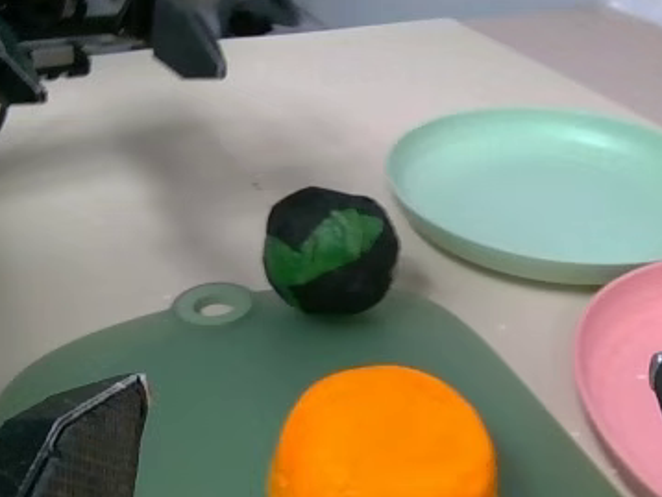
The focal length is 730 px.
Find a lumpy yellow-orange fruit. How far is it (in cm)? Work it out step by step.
Position in the image: (385, 475)
Opposite edges: (269, 489), (496, 489)
Apparent size = 496 − 269 = 227 px
Physical size ≈ 6.7 cm
Distance = focal length × physical size / apparent size = 730 × 6.7 / 227 = 21.5 cm
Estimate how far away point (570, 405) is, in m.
0.292
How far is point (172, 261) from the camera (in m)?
0.381
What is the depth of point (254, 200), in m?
0.436
